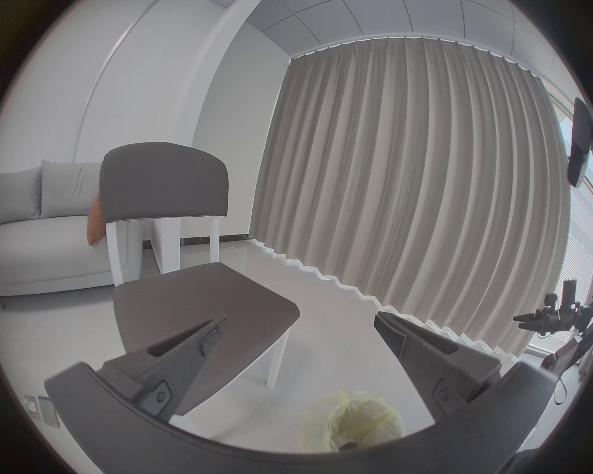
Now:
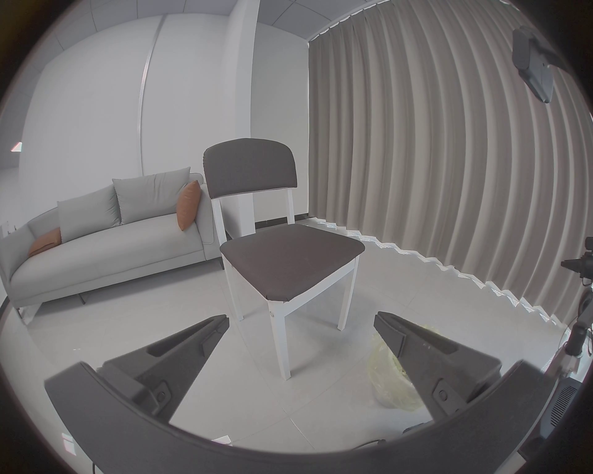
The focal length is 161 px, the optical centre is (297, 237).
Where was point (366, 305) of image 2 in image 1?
[300, 355]
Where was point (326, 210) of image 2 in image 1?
[266, 235]
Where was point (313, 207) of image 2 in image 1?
[254, 227]
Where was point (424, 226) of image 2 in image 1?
[364, 265]
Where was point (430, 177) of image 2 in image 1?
[376, 219]
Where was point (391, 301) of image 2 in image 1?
[327, 349]
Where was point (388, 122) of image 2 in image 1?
[344, 158]
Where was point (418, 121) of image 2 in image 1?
[375, 163]
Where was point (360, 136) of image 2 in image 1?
[313, 166]
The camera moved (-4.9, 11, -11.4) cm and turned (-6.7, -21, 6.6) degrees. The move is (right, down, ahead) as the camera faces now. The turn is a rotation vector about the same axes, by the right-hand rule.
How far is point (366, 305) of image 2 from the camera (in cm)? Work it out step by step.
Same point in image 1: (300, 355)
Lens distortion: too large to triangulate
Depth by eye ~ 82.3 cm
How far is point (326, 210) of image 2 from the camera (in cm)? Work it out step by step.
Same point in image 1: (266, 235)
Lens distortion: small
With the camera's turn undone = (266, 235) rotated by (6.7, 21, -6.6) degrees = (324, 216)
Disparity in y = 216 - 210 = 6 px, too small to triangulate
Depth by eye ~ 218.4 cm
